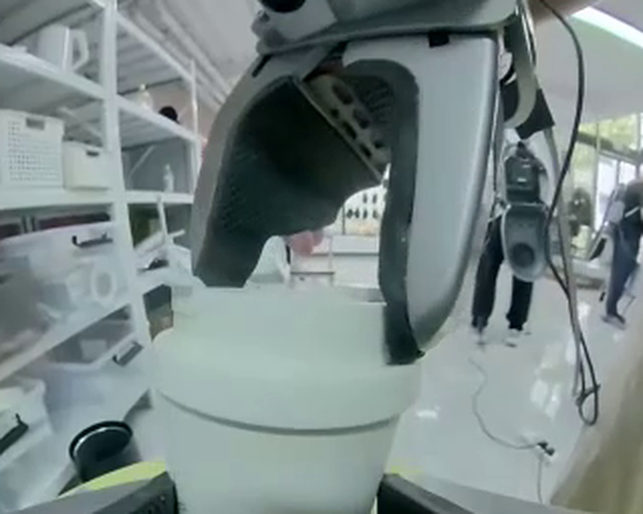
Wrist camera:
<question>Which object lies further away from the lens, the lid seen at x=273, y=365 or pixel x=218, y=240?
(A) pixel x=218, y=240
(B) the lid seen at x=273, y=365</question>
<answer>(A) pixel x=218, y=240</answer>
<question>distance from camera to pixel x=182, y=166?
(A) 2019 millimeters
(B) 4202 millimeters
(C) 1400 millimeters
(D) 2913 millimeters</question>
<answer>(A) 2019 millimeters</answer>
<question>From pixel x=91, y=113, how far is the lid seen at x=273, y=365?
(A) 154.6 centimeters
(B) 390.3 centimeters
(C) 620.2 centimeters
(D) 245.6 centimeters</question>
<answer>(A) 154.6 centimeters</answer>
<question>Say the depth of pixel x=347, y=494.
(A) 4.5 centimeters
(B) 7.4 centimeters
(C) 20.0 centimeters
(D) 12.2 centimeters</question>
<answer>(B) 7.4 centimeters</answer>
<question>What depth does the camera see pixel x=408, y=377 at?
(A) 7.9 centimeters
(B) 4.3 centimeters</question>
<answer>(A) 7.9 centimeters</answer>
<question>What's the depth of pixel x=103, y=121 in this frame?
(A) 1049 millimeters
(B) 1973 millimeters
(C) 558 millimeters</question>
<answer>(A) 1049 millimeters</answer>
